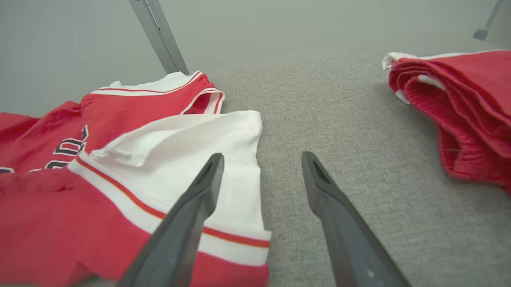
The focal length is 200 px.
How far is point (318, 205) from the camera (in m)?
0.08
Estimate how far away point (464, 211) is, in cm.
11.1
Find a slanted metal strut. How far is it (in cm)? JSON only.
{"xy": [159, 36], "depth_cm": 56.8}
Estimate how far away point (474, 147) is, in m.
0.11
